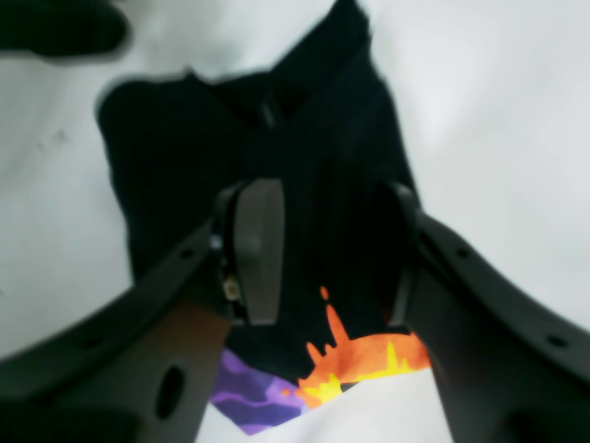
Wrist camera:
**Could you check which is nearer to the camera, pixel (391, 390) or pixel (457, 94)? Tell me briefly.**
pixel (391, 390)

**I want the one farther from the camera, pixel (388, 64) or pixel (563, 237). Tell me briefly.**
Pixel (388, 64), I'd say.

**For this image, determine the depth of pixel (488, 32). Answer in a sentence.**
I'd estimate 9.3 inches.

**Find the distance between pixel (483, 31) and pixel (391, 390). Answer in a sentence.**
They're about 10.0 inches apart.

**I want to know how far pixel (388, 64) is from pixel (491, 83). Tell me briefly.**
approx 2.9 inches

